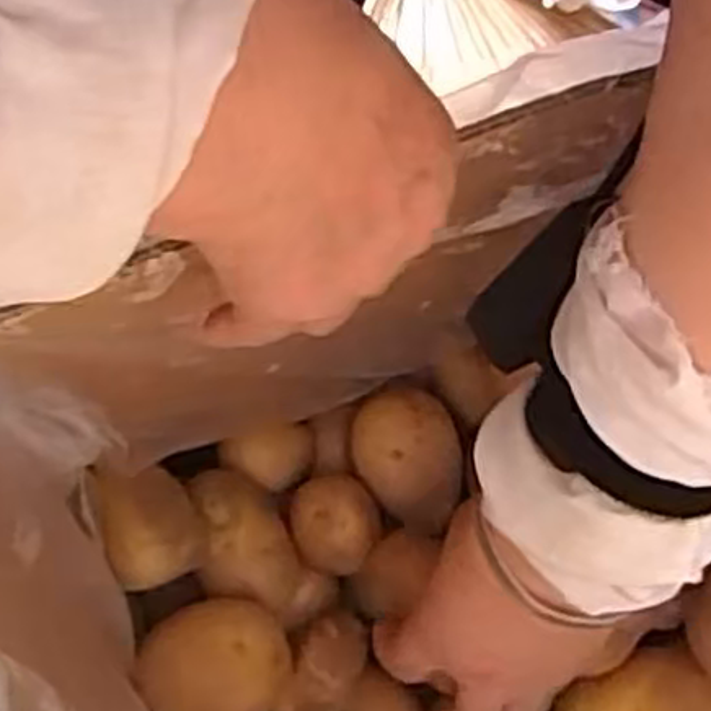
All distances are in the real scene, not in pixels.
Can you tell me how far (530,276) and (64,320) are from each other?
0.554 feet

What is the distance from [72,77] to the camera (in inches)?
7.76

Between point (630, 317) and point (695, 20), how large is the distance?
8.5cm

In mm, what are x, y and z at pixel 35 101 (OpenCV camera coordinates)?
(-59, -47, 196)

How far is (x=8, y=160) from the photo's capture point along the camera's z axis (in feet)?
0.649

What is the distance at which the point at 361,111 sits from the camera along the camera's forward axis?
0.819 ft

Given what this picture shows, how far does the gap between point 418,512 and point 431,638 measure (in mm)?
101

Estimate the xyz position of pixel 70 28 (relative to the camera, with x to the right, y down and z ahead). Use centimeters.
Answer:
(-5.3, -6.1, 19.7)

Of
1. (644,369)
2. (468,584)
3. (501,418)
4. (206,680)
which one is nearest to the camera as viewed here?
(644,369)

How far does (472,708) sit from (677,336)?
225 millimetres

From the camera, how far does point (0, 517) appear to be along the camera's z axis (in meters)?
0.353

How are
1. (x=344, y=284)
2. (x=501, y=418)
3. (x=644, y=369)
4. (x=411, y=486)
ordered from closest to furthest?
(x=344, y=284), (x=644, y=369), (x=501, y=418), (x=411, y=486)

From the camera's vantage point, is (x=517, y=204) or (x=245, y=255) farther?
(x=517, y=204)

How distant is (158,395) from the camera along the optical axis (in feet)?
1.482

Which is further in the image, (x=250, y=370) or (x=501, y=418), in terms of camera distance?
(x=250, y=370)

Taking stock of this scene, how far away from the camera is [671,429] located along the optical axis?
330mm

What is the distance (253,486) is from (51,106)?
367 mm

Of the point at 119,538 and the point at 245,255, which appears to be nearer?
the point at 245,255

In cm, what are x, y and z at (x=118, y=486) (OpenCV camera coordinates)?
(-10.3, 5.7, 47.4)

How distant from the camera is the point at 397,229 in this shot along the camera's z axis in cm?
28.3

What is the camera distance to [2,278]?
210 mm

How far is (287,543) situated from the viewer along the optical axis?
549 millimetres

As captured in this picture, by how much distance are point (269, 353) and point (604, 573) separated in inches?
5.91
